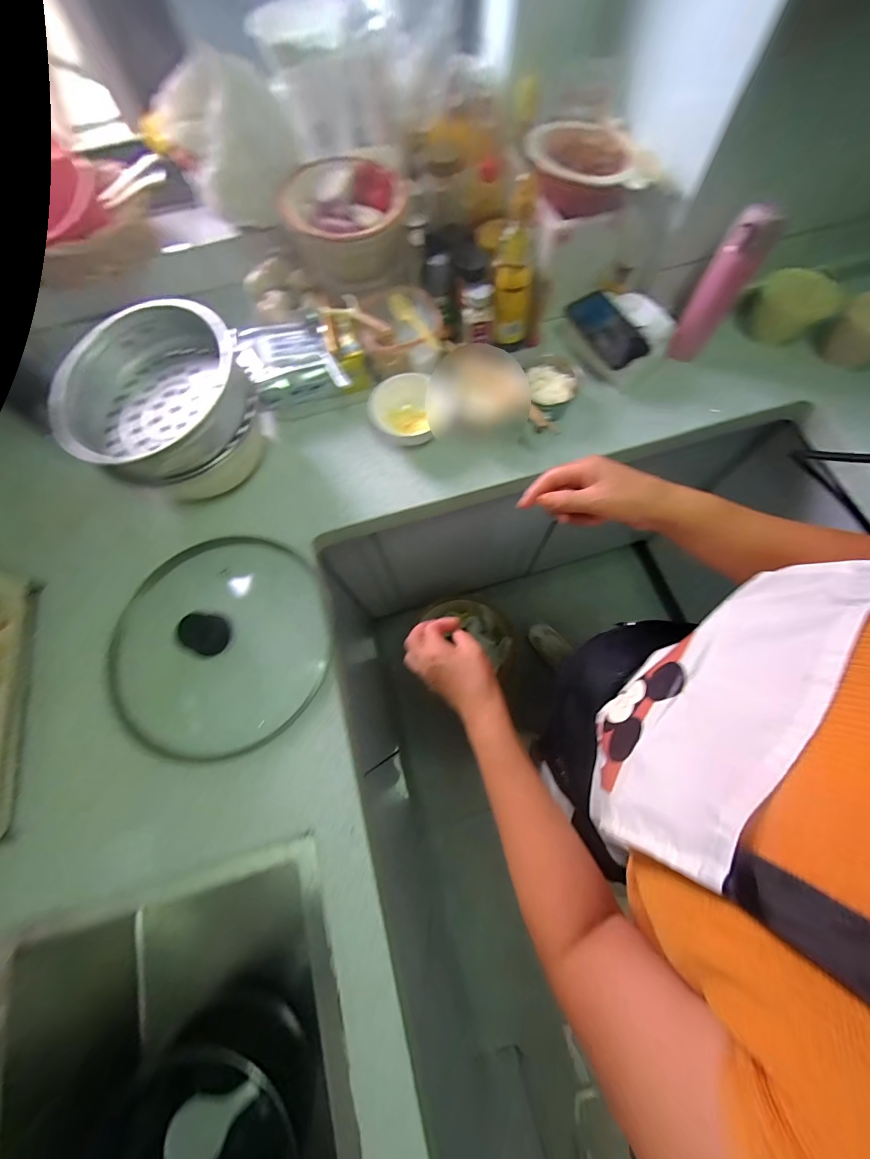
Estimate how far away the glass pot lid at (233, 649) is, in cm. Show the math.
Edge pixels: (221, 538), (221, 759)
Physical size ≈ 31.2 cm
Apparent size = 759 − 538 = 221 px
Focal length ≈ 380 px
Depth = focal length × physical size / apparent size = 380 × 31.2 / 221 = 53.6 cm
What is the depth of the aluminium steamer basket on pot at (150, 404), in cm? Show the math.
Edge pixels: (47, 395), (255, 395)
Physical size ≈ 29.5 cm
Apparent size = 255 − 47 = 208 px
Depth = focal length × physical size / apparent size = 380 × 29.5 / 208 = 53.9 cm
